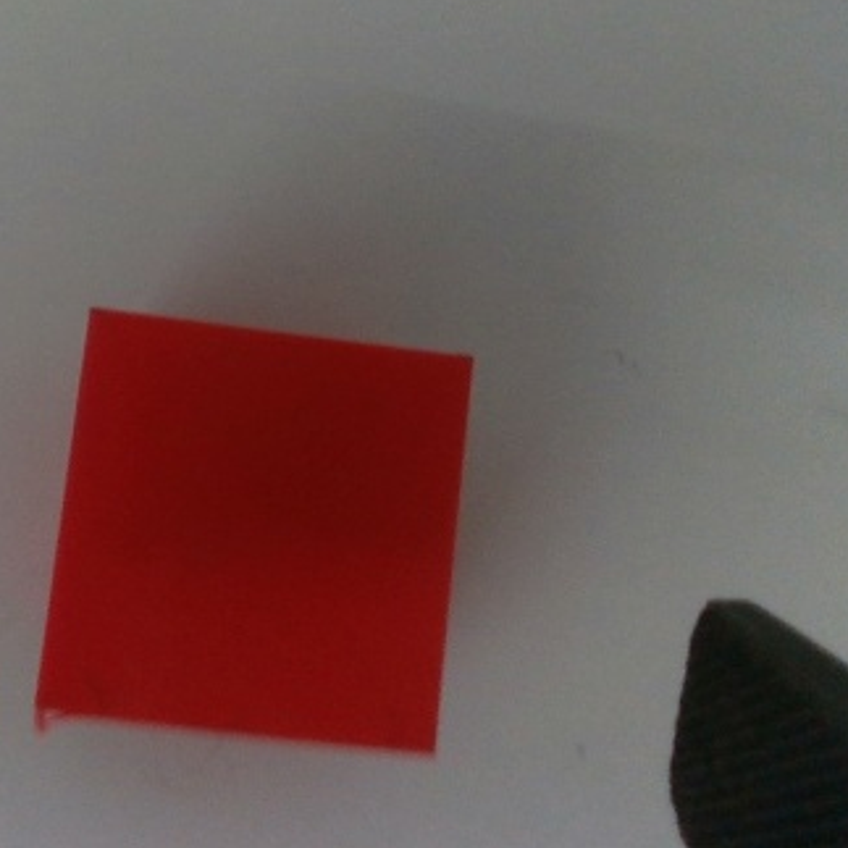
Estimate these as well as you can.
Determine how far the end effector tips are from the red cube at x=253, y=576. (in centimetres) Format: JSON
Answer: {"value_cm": 3.5}
